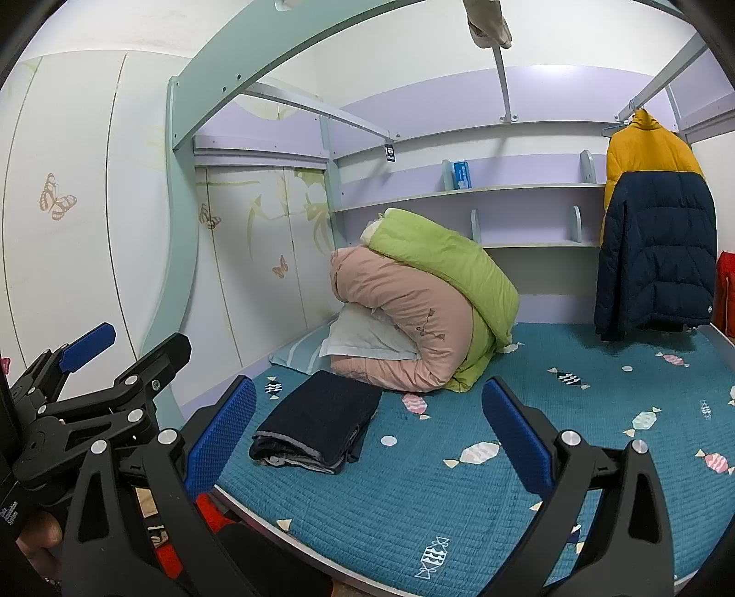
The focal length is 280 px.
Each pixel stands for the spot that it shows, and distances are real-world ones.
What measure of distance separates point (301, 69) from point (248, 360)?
62.91 inches

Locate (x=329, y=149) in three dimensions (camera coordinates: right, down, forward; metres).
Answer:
(-0.204, -0.822, 1.384)

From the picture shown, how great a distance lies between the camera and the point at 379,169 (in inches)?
52.49

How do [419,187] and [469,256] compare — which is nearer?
[469,256]

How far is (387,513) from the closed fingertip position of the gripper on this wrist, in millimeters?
514

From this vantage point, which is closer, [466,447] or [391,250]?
[466,447]

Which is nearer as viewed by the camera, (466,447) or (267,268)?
(466,447)

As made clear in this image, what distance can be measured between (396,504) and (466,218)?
1.100 m

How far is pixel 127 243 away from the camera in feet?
2.025

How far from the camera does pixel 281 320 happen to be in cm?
119.4

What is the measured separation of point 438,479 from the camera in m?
0.521

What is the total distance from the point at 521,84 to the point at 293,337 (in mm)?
1556

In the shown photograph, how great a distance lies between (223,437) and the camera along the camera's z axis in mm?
81

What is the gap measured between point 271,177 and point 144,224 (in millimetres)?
607

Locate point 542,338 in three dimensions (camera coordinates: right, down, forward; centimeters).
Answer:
(73.3, 15.8, 101.3)

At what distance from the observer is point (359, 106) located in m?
1.231

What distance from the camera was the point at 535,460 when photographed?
0.066 metres

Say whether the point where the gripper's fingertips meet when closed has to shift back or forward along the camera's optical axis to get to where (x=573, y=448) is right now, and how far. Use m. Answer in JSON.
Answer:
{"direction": "back", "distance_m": 0.070}

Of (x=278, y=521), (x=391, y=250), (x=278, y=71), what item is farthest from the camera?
(x=278, y=71)

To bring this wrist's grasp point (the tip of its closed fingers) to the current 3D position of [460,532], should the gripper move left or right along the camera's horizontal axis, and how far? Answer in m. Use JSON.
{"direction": "right", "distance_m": 0.173}

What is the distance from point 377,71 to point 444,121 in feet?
1.620

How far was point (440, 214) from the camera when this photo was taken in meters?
1.208

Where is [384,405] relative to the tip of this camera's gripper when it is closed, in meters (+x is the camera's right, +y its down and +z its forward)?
(0.053, 0.286, 0.699)

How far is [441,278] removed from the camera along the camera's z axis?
2.799 ft

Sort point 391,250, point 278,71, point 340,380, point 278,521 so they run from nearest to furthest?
point 278,521, point 340,380, point 391,250, point 278,71

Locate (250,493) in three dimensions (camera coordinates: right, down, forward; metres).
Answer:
(-0.277, 0.458, 0.516)

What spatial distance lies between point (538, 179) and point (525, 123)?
264 millimetres
